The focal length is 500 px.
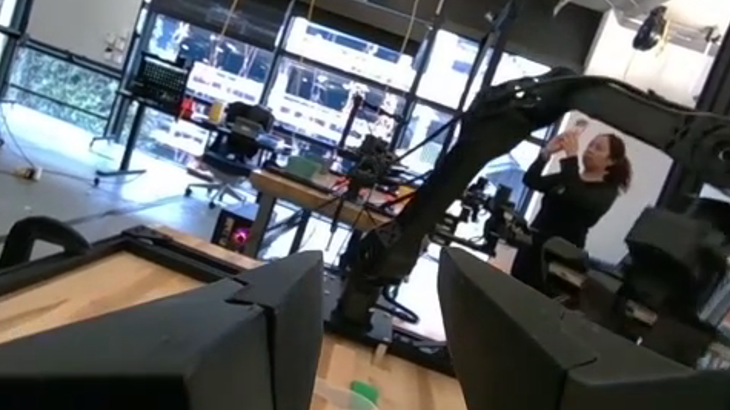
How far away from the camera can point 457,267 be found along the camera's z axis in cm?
9.5

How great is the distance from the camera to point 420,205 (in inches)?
26.51

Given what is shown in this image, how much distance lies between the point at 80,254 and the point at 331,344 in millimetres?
357

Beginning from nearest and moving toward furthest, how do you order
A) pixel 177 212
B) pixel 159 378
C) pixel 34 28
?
pixel 159 378 < pixel 177 212 < pixel 34 28

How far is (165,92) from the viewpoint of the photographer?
3940mm

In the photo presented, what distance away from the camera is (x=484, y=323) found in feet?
0.27

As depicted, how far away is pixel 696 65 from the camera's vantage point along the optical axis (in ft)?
13.89

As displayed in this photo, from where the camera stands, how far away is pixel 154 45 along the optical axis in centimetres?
437.5

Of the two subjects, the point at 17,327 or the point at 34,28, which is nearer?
the point at 17,327

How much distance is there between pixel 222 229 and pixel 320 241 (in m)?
0.77

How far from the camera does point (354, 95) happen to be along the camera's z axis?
14.495ft

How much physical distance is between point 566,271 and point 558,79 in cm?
22.9

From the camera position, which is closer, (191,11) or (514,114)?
(514,114)

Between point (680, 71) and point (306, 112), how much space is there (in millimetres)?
3179

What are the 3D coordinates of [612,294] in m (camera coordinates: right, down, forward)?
(0.197, 0.071, 0.410)

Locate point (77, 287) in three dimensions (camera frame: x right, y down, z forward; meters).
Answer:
(-0.347, 0.100, 0.581)

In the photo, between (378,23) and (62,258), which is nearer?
(62,258)

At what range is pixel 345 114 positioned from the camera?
4.49 m

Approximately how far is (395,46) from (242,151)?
1.86m

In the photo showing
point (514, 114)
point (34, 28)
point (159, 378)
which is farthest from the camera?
point (34, 28)

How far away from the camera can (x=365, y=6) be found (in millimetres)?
4547

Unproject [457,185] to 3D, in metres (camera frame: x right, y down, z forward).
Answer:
(0.118, -0.026, 0.651)

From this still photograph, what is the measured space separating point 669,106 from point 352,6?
4447mm
